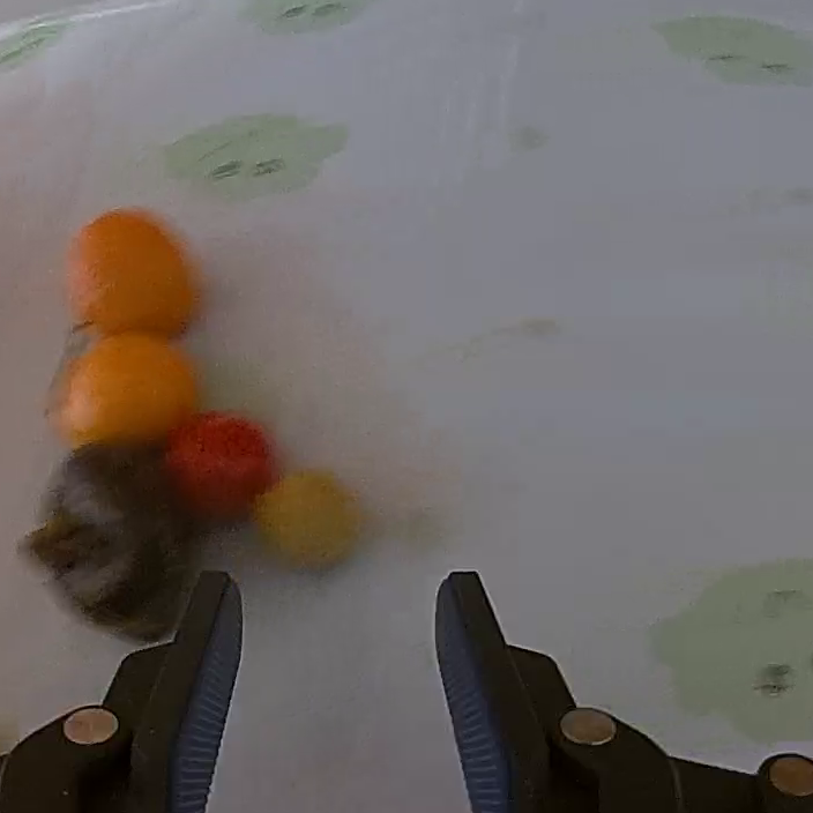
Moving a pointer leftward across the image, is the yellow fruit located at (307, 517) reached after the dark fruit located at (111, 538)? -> no
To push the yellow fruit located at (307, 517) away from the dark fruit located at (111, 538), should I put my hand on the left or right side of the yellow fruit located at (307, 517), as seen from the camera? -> left
